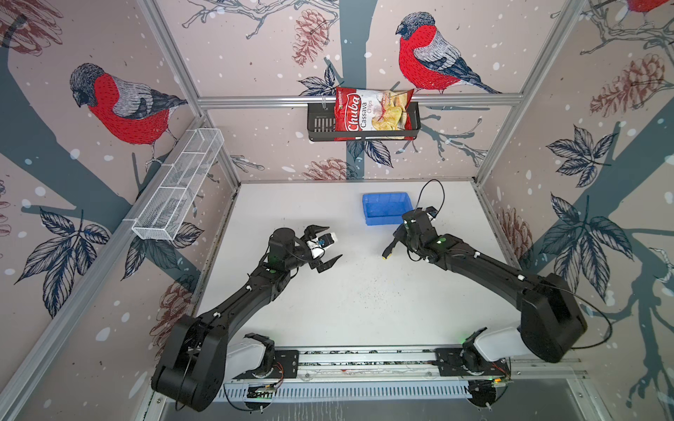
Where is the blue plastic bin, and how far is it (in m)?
(380, 209), 1.106 m
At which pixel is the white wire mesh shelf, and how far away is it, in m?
(166, 212), 0.725 m
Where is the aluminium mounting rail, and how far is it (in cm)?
(317, 364), 75.8 cm
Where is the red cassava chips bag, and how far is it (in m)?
(357, 109), 0.892 m
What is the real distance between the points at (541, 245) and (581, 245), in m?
0.157
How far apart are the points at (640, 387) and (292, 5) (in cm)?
133.9
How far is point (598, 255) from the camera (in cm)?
68.3
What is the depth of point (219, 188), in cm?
114.8
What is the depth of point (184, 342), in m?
0.422
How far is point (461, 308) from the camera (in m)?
0.817
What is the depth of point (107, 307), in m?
0.615
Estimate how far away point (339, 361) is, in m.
0.764
